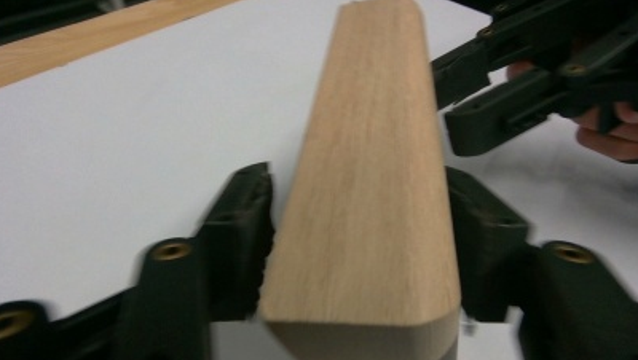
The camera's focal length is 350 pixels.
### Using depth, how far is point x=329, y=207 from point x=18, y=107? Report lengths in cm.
Somewhere around 26.0 cm.

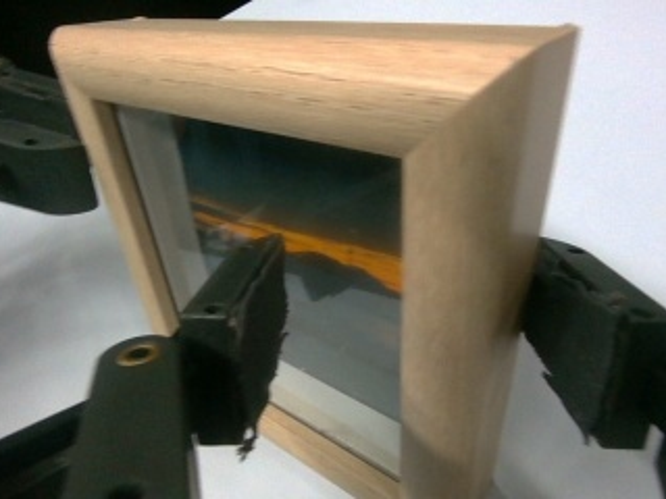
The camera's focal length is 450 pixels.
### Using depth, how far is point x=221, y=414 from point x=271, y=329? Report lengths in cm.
Somewhere around 1.7 cm.

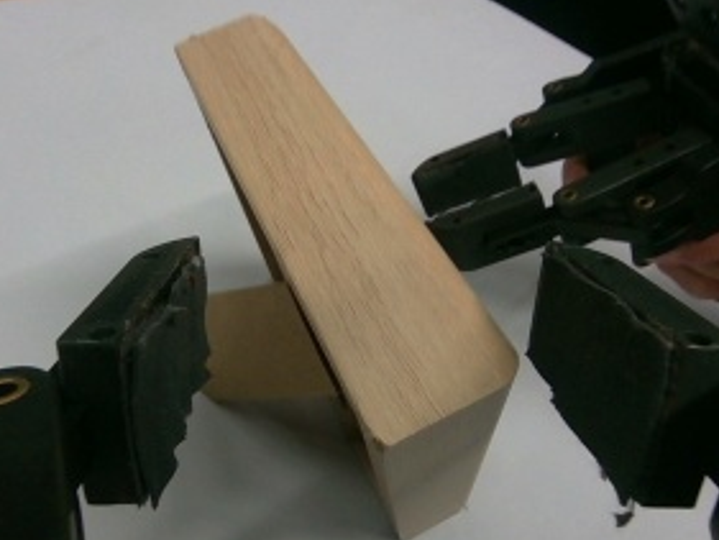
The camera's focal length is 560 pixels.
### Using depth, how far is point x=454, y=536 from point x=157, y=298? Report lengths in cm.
Somewhere around 15.4 cm.

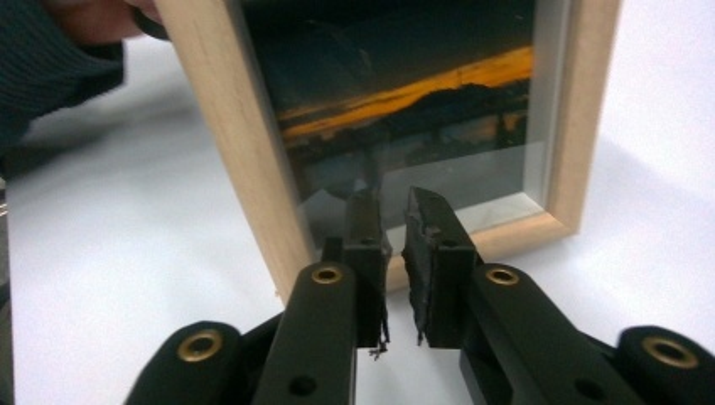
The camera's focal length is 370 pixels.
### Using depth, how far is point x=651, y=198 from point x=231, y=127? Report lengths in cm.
Somewhere around 17.8 cm.

